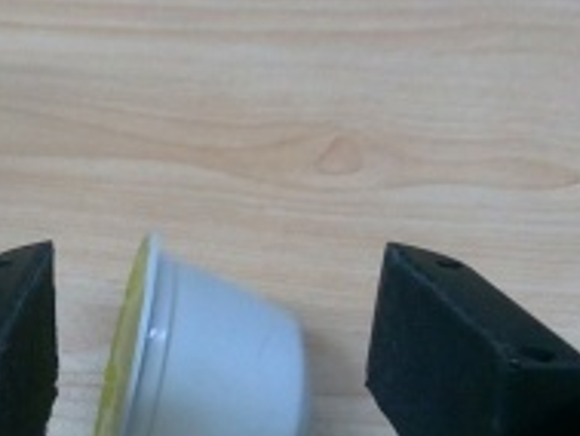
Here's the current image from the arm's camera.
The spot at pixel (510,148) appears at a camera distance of 19.1 cm.
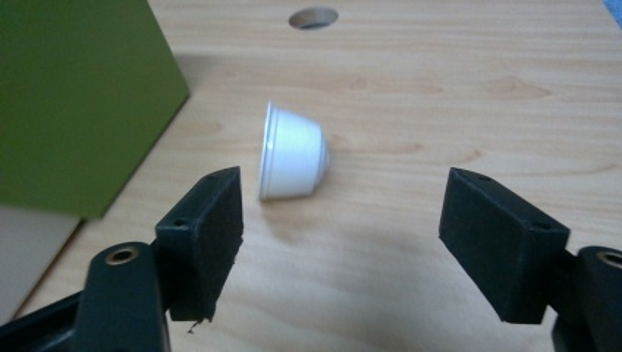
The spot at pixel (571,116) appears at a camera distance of 19.3 cm.
